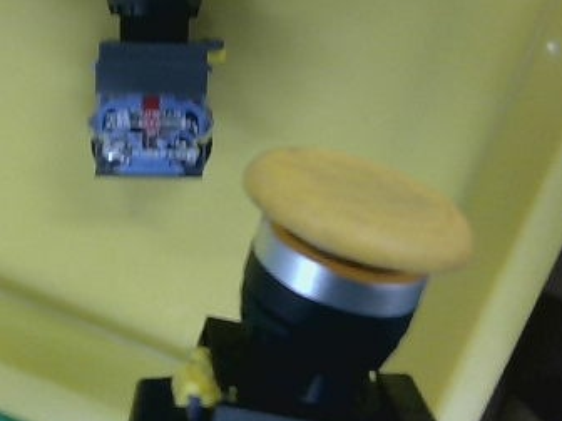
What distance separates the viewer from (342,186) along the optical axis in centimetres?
15.0

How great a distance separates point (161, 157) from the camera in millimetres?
226

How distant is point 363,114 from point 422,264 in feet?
0.416

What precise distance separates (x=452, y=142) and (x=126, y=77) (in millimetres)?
112

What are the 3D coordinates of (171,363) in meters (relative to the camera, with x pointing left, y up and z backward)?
(0.037, -0.051, -0.264)

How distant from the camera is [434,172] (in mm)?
265

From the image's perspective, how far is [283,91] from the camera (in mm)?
254

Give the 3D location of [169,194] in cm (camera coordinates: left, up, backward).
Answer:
(3.7, 0.5, -25.6)

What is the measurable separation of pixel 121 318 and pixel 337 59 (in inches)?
4.42

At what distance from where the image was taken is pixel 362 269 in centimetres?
13.5

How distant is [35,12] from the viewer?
239 mm

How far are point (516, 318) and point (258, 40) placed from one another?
11.8 centimetres

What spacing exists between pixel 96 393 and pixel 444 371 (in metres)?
0.109

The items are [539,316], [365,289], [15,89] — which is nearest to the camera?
[365,289]

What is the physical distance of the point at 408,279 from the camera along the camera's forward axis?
0.139m

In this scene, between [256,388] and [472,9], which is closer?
[256,388]

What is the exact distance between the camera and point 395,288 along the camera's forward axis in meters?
0.137

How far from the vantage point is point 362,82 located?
10.10 inches

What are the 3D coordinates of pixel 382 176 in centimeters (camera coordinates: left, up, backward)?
(-2.1, 0.7, -16.1)

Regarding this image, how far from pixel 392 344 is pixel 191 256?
128mm

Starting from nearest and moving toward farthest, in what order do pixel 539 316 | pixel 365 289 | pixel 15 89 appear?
1. pixel 365 289
2. pixel 15 89
3. pixel 539 316

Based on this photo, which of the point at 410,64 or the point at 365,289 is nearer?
the point at 365,289

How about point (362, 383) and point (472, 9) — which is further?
point (472, 9)
